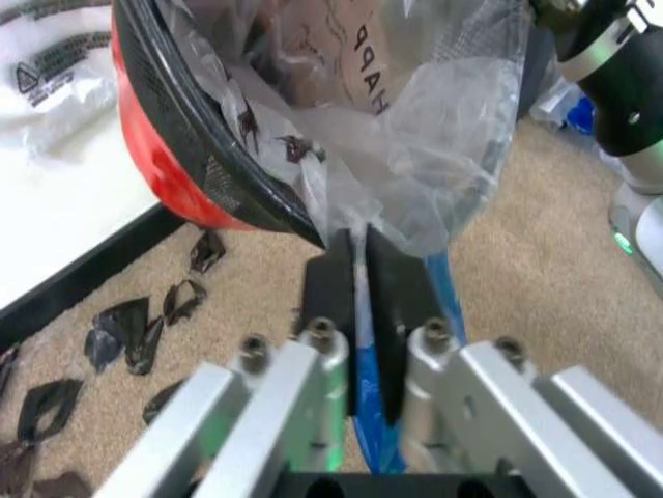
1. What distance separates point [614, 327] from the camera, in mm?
about 499 mm
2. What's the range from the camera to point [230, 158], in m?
about 0.129 m
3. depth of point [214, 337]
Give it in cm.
about 47.7 cm
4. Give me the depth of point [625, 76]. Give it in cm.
about 20.1 cm
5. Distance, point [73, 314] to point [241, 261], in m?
about 0.244 m
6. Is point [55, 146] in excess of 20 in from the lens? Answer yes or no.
no
